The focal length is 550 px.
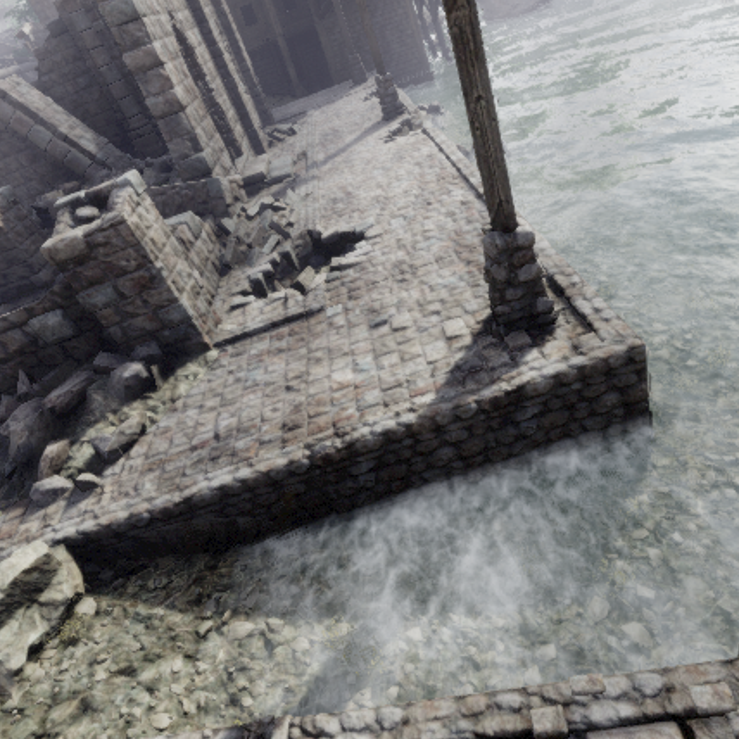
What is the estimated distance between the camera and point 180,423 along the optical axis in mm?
8014

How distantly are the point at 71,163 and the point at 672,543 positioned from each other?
22.5 meters

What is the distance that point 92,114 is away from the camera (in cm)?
2515

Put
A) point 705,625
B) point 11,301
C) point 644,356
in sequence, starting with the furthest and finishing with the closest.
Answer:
point 11,301, point 644,356, point 705,625

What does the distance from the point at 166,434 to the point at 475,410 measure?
443 cm

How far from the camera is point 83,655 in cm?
579

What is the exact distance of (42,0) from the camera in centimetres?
3661

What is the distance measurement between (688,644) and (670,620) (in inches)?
9.5

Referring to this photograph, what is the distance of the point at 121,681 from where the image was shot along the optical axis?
5543mm

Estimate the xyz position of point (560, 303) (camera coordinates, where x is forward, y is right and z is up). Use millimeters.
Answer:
(7176, 2529, 852)

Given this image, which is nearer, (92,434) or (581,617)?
(581,617)

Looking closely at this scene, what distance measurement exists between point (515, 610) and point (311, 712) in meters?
2.25

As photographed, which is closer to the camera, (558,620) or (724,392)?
(558,620)

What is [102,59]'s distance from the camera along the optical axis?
77.8 feet

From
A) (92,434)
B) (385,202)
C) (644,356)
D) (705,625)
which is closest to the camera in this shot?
(705,625)

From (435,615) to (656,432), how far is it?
12.5 ft

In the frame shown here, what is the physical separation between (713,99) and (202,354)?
17.5m

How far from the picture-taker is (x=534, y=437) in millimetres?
6397

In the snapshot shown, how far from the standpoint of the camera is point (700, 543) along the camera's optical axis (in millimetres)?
5643

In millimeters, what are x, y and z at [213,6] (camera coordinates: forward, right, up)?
(23103, -6003, 14124)

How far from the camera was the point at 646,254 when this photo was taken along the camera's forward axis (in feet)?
35.5

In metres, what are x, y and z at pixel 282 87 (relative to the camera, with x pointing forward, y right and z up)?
(37.26, -5.43, 17.98)

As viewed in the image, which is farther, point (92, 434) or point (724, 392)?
point (92, 434)
